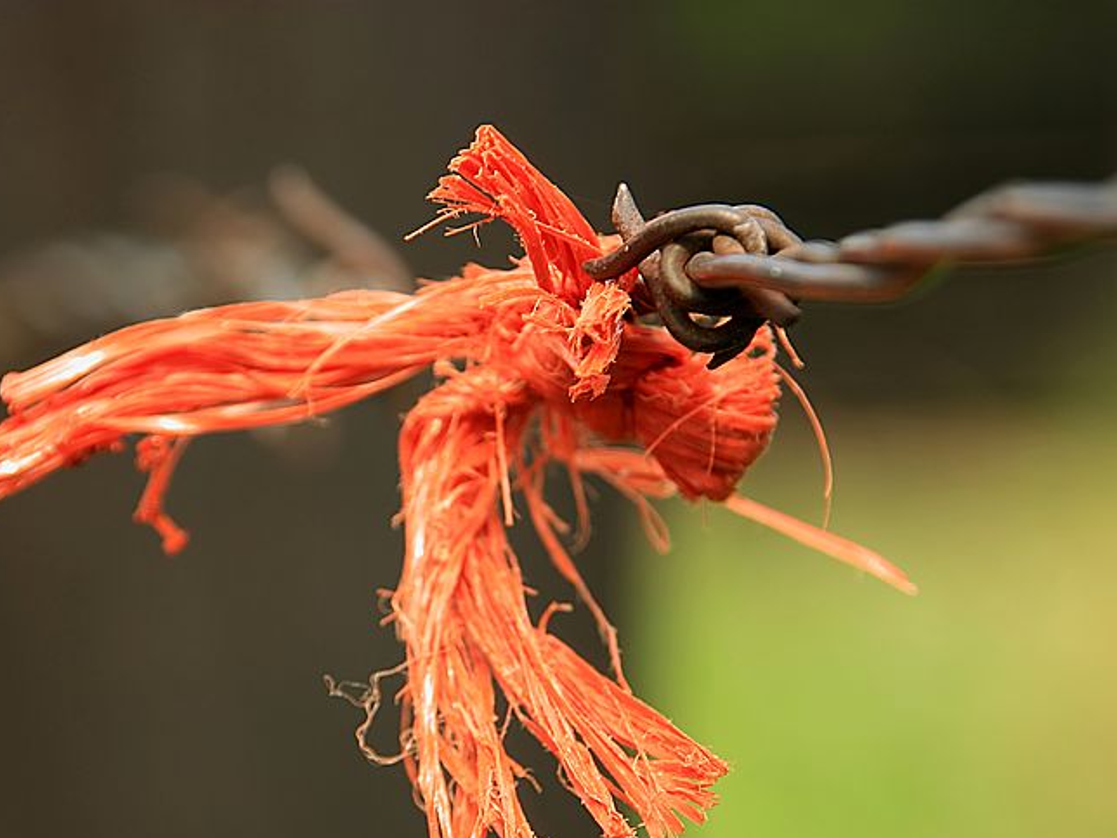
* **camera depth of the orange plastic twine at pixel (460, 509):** 7.6 inches
